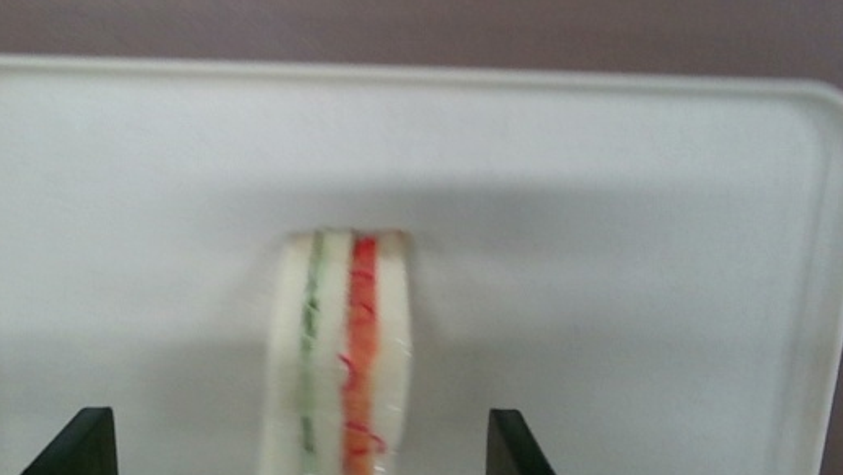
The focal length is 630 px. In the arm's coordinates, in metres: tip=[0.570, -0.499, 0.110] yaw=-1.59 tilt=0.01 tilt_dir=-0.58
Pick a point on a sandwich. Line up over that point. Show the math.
Sandwich: pixel (341, 420)
Going straight down, the gripper lands at: (317, 336)
Error right in the image ~ 0.009 m
Error up in the image ~ -0.028 m
Image right, in the arm's axes = (cos(yaw), sin(yaw)) = (cos(-1.59), sin(-1.59)) = (-0.019, -1.000)
Image up, in the arm's axes = (-sin(yaw), cos(yaw)) = (1.000, -0.019)
Move = error right * image right + error up * image up = 0.009 * (-0.019, -1.000) + (-0.028) * (1.000, -0.019) = (-0.028, -0.008) m
Target = tip + move = (0.570, -0.499) + (-0.028, -0.008) = (0.542, -0.507) m
Length of the move = sqrt((-0.028)**2 + (-0.008)**2) = 0.029 m
Lined up before the move (within 0.02 m)? 0.029 >= 0.02, so no
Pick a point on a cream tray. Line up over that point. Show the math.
Cream tray: pixel (105, 242)
Going straight down, the gripper lands at: (317, 336)
Error right in the image ~ -0.091 m
Error up in the image ~ 0.026 m
Image right, in the arm's axes = (cos(yaw), sin(yaw)) = (cos(-1.59), sin(-1.59)) = (-0.019, -1.000)
Image up, in the arm's axes = (-sin(yaw), cos(yaw)) = (1.000, -0.019)
Move = error right * image right + error up * image up = -0.091 * (-0.019, -1.000) + 0.026 * (1.000, -0.019) = (0.028, 0.091) m
Target = tip + move = (0.570, -0.499) + (0.028, 0.091) = (0.598, -0.408) m
Length of the move = sqrt(0.028**2 + 0.091**2) = 0.095 m
Lined up before the move (within 0.02 m)? 0.095 >= 0.02, so no
